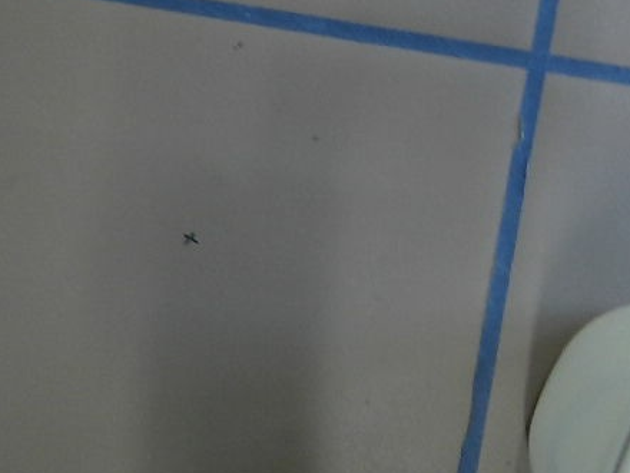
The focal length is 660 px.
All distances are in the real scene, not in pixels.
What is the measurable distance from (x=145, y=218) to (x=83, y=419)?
4.45 inches

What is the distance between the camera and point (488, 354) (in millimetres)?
357

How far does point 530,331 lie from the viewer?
35.5 cm

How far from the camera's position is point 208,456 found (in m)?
0.37

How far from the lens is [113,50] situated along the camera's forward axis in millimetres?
360

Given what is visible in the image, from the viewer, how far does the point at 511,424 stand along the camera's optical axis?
1.176 ft

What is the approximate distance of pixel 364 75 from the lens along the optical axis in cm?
35.2

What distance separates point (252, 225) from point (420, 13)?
146 millimetres

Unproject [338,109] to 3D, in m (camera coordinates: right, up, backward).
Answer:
(0.013, 0.068, -0.354)

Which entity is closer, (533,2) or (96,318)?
(533,2)

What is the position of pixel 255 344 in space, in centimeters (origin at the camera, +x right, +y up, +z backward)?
(-3.2, -5.8, -36.5)

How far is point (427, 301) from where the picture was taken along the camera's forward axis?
35.7 centimetres

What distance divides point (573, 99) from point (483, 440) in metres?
0.19

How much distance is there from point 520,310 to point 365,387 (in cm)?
9.3

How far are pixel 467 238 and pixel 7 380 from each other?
0.26 m

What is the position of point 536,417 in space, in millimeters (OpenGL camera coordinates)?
(116, -95, -347)

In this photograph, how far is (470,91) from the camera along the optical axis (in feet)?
1.14

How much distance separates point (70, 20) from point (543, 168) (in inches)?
10.51

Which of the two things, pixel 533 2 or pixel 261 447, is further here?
pixel 261 447

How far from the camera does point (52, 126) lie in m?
0.36

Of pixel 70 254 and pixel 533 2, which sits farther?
pixel 70 254
